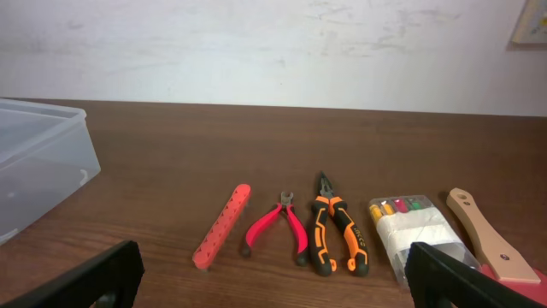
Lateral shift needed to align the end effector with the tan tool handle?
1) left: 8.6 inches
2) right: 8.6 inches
2
